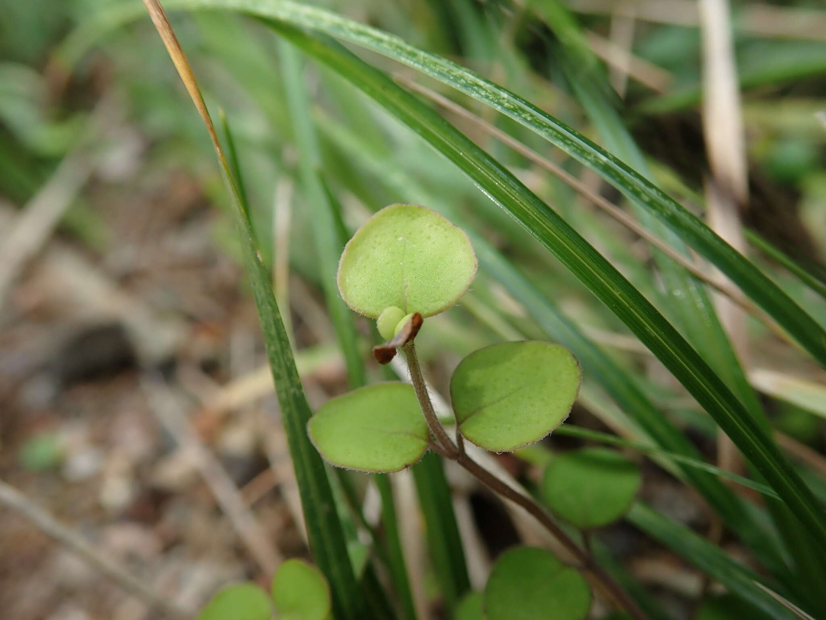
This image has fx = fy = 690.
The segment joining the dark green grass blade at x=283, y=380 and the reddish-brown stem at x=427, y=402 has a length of 0.5 inches.
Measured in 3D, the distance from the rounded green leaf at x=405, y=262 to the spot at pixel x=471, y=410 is 0.4 inches.
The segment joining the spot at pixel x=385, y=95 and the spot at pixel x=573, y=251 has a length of 0.8 inches.
